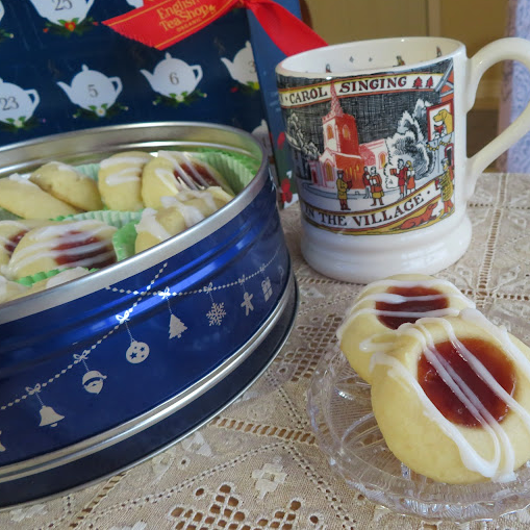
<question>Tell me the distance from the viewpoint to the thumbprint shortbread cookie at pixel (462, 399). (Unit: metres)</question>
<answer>0.252 metres.</answer>
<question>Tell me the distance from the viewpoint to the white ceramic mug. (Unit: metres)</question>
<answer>0.325 metres.</answer>
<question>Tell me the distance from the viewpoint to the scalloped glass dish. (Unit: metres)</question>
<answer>0.250 metres.</answer>
